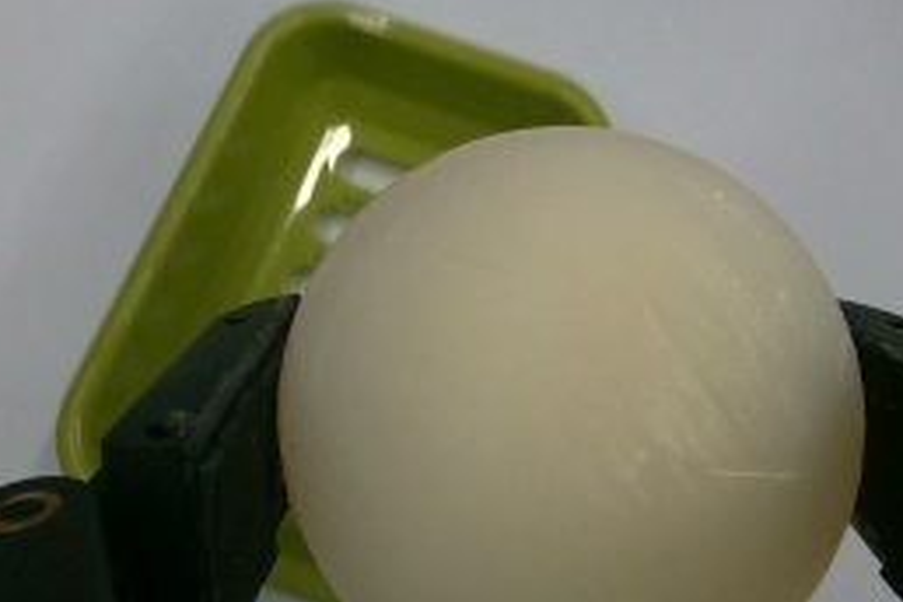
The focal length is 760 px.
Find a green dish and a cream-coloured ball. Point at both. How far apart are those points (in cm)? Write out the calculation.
Green dish: at (358, 92), depth ≈ 20.6 cm
Cream-coloured ball: at (568, 393), depth ≈ 7.4 cm
Gap in the image plane ≈ 7.8 cm
Depth gap = 20.6 - 7.4 = 13.2 cm
Straight-line distance = √(gap in the image plane² + depth gap²) = √(7.8² + 13.2²) = 15.3 cm
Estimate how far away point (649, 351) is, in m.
0.07
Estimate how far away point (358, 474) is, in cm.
7.7
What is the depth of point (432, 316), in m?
0.08
